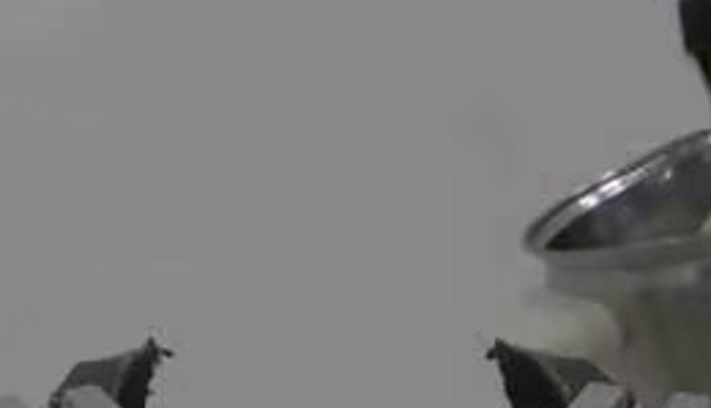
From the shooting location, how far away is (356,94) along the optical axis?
0.706 m

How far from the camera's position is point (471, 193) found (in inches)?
28.40

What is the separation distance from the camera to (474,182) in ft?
2.364

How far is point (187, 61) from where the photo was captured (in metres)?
0.691

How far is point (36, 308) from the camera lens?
0.697m

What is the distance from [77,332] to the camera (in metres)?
0.702

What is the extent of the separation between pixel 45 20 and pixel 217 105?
15.0 cm

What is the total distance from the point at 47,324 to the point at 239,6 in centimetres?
29.2

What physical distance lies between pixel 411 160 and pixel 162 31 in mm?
219

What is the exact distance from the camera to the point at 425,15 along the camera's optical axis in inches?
27.79

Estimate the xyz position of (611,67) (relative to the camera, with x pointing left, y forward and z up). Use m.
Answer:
(-0.200, 0.723, 0.109)

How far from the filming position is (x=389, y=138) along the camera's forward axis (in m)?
0.711

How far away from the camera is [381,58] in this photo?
0.706 m

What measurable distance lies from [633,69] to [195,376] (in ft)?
1.385

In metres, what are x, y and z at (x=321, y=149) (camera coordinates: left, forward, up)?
(0.028, 0.707, 0.044)

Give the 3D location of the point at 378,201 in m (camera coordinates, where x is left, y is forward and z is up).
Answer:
(-0.016, 0.715, 0.003)

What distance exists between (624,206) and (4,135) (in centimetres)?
46.1

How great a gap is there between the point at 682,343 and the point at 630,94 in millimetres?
418
